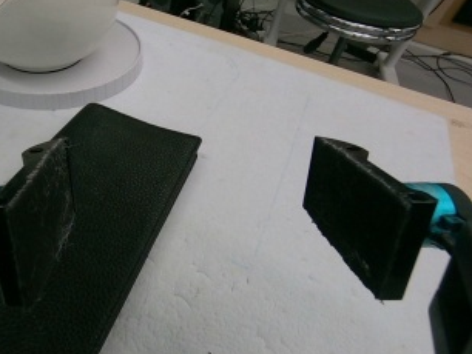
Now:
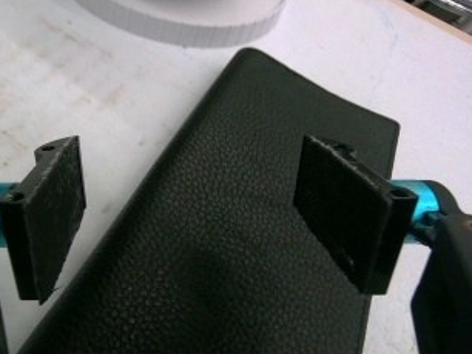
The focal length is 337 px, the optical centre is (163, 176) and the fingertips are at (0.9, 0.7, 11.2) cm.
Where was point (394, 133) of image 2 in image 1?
[195, 146]
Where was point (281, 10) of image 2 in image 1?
[136, 70]
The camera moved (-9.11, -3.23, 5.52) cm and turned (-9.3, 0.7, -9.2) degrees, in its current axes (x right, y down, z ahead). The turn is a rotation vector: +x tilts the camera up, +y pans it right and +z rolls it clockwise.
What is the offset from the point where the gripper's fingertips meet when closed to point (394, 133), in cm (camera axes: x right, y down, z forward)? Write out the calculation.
Same point in image 1: (195, 146)
Lens distortion: small
Corrected for the turn = (195, 146) rotated by (9.3, -0.7, 9.2) degrees = (201, 95)
Disparity in x = 201 - 394 = -193 px
Pixels from centre = 201 - 163 = 38 px
Depth = (focal length * move right - pixels from centre * move ahead) / disparity = (337 * (-9.11) - 38 * 5.52) / (-193) = (-3070.07 - 209.76) / (-193) = -3279.83 / (-193) = 17.0 cm
Right of the camera ≈ 11.8 cm
Down from the camera ≈ -2.2 cm
From the fingertips = (right, down, depth) - fingertips = (11.8, -2.2, 17.0) - (0.9, 0.7, 11.2) = (10.9, -2.9, 5.8) cm
Is that point where the fingertips would close? no
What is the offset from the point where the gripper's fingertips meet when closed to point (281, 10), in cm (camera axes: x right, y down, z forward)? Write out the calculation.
Same point in image 1: (136, 70)
Lens distortion: small
Corrected for the turn = (136, 70) rotated by (9.3, -0.7, 9.2) degrees = (153, 3)
Disparity in x = 153 - 281 = -128 px
Pixels from centre = 153 - 163 = -10 px
Depth = (focal length * move right - pixels from centre * move ahead) / disparity = (337 * (-9.11) - (-10) * 5.52) / (-128) = (-3070.07 - (-55.2)) / (-128) = -3014.87 / (-128) = 23.6 cm
Right of the camera ≈ 8.3 cm
Down from the camera ≈ -11.9 cm
From the fingertips = (right, down, depth) - fingertips = (8.3, -11.9, 23.6) - (0.9, 0.7, 11.2) = (7.4, -12.6, 12.4) cm
Is that point where the fingertips would close? no
